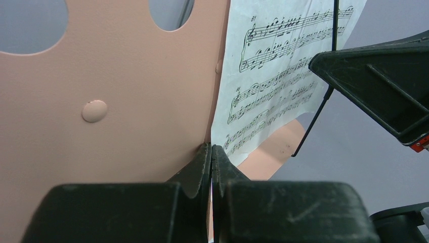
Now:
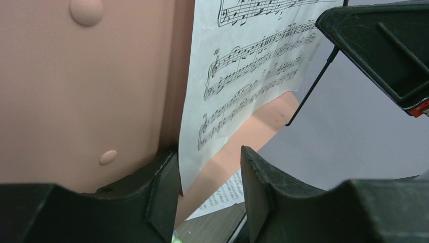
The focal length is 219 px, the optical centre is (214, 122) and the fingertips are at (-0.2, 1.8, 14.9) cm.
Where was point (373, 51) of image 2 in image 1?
[365, 91]
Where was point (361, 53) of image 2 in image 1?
[354, 92]
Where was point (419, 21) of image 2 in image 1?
[405, 63]
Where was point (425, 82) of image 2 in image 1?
[421, 118]
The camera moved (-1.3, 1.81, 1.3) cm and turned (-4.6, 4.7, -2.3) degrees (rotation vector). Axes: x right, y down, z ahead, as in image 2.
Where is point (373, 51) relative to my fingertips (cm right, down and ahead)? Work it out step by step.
Same point in image 1: (365, 91)
Lens distortion: small
With the camera's turn undone = (365, 91) rotated by (4.6, -4.7, 2.3) degrees = (343, 80)
Shift in x = 343 - 373 = -30 px
Pixels from centre = 343 - 214 = 129 px
Depth = (focal length * move right - pixels from centre * move ahead) / shift = (219 * (-1.3) - 129 * 1.3) / (-30) = (-284.7 - 167.7) / (-30) = -452.4 / (-30) = 15.1 cm
Right of the camera ≈ 11.1 cm
Down from the camera ≈ -5.0 cm
Offset = (right, down, depth) - fingertips = (11.1, -5.0, 15.1) - (-0.2, 1.8, 14.9) = (11.3, -6.8, 0.2) cm
Is that point where the fingertips would close? no
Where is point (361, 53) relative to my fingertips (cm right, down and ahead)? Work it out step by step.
Same point in image 1: (354, 92)
Lens distortion: small
With the camera's turn undone = (354, 92) rotated by (4.6, -4.7, 2.3) degrees = (333, 81)
Shift in x = 333 - 361 = -28 px
Pixels from centre = 333 - 214 = 119 px
Depth = (focal length * move right - pixels from centre * move ahead) / shift = (219 * (-1.3) - 119 * 1.3) / (-28) = (-284.7 - 154.7) / (-28) = -439.4 / (-28) = 15.7 cm
Right of the camera ≈ 10.7 cm
Down from the camera ≈ -5.0 cm
Offset = (right, down, depth) - fingertips = (10.7, -5.0, 15.7) - (-0.2, 1.8, 14.9) = (10.9, -6.8, 0.8) cm
Is that point where the fingertips would close? no
